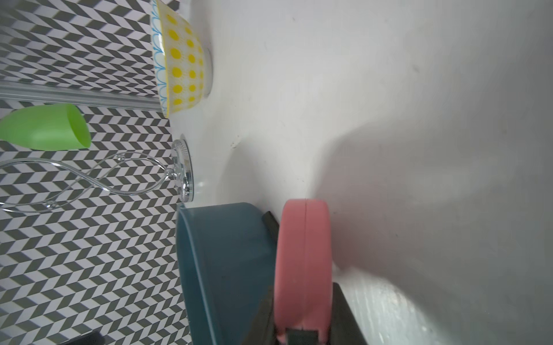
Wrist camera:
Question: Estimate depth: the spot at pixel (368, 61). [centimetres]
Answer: About 8.9 centimetres.

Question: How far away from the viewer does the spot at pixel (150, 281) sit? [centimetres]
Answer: About 58.6 centimetres.

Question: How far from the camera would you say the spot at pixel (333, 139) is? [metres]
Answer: About 0.109 metres.

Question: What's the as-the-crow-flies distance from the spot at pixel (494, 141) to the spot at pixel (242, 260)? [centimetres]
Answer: About 13.3 centimetres.

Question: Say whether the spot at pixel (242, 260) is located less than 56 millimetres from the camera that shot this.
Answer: No.

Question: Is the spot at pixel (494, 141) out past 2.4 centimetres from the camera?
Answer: Yes.

